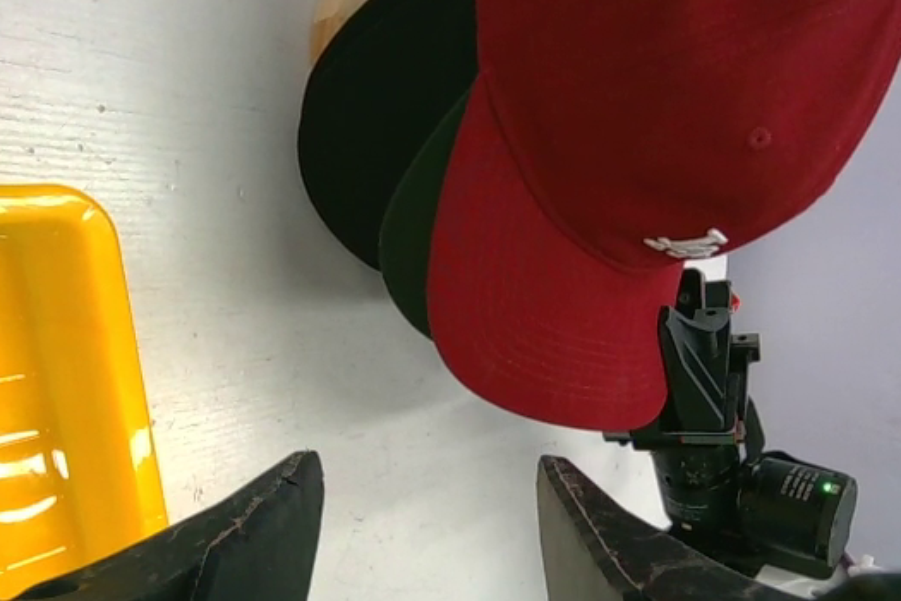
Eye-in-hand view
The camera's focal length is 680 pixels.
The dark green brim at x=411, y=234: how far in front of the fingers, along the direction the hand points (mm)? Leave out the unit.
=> 149
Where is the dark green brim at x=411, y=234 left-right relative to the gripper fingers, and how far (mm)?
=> left by 13
